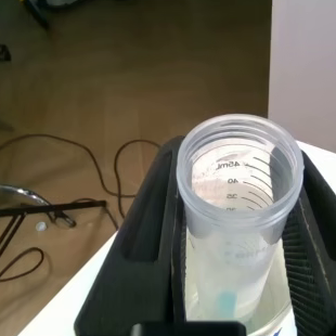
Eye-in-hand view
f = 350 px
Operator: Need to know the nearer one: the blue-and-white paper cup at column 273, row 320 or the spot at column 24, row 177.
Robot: The blue-and-white paper cup at column 273, row 320.
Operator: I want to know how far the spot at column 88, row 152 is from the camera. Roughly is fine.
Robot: 1.53 metres.
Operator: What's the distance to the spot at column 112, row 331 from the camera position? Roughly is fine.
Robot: 0.06 metres.
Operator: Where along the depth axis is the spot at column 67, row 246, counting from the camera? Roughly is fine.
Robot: 1.20 metres.
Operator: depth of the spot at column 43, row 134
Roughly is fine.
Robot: 1.68 metres.
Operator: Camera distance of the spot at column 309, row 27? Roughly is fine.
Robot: 0.85 metres.
